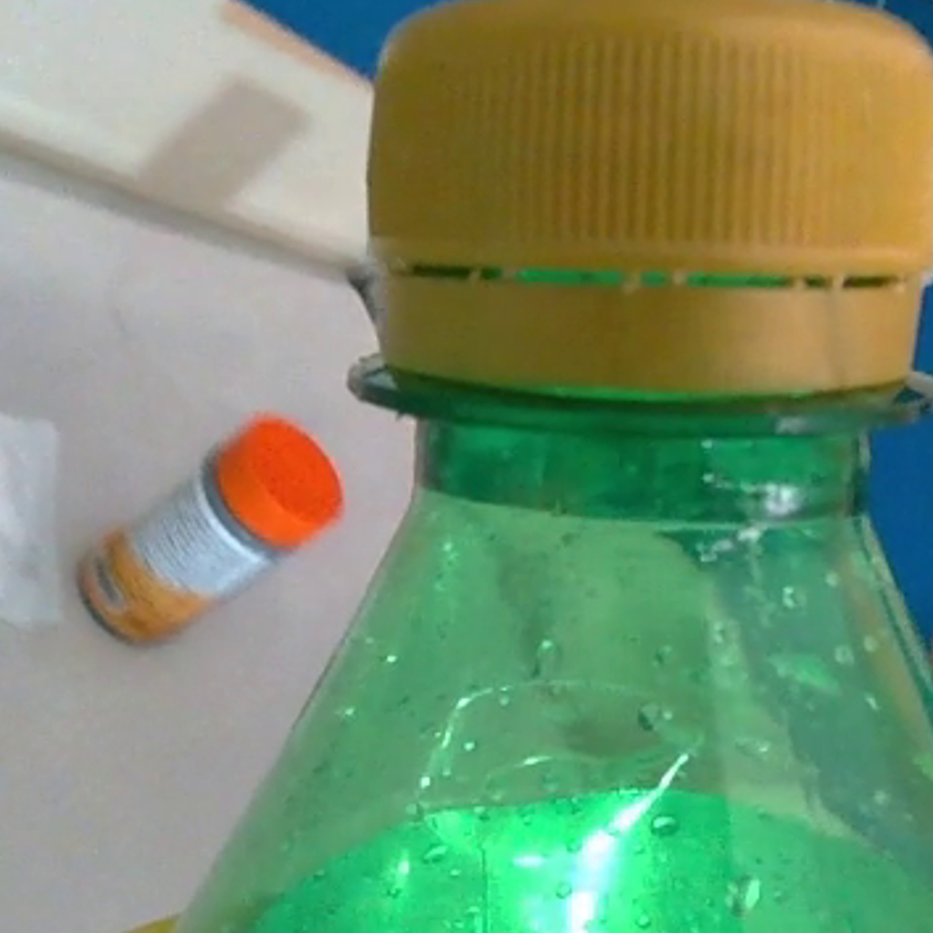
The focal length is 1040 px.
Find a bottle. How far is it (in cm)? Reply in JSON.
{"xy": [267, 488], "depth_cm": 39.5}
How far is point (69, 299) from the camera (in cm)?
51.2
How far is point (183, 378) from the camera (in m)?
0.554
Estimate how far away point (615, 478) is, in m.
0.064
